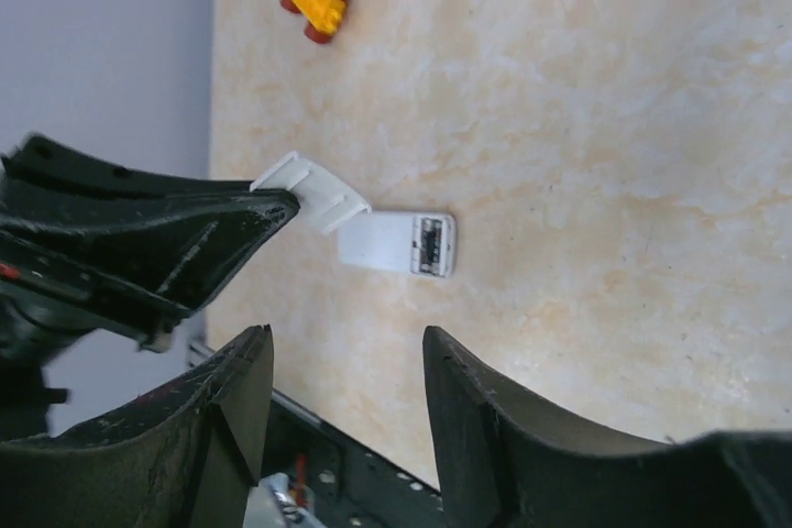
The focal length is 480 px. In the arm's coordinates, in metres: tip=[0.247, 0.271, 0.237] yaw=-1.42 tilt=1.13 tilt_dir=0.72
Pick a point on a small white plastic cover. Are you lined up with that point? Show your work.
Small white plastic cover: at (332, 202)
Where the gripper would land if it went straight down: (617, 300)
Offset right in the picture ~ -0.061 m
Offset up in the picture ~ 0.050 m
Picture right, in the arm's axes = (cos(yaw), sin(yaw)) = (cos(-1.42), sin(-1.42)) = (0.150, -0.989)
Picture up, in the arm's axes = (-sin(yaw), cos(yaw)) = (0.989, 0.150)
Move = offset right * picture right + offset up * picture up = -0.061 * (0.150, -0.989) + 0.050 * (0.989, 0.150) = (0.040, 0.068) m
New position = tip + move = (0.247, 0.271) + (0.040, 0.068) = (0.287, 0.339) m
Distance to move = sqrt(0.040**2 + 0.068**2) = 0.079 m
Lined up (within 0.02 m)? 0.079 >= 0.02, so no
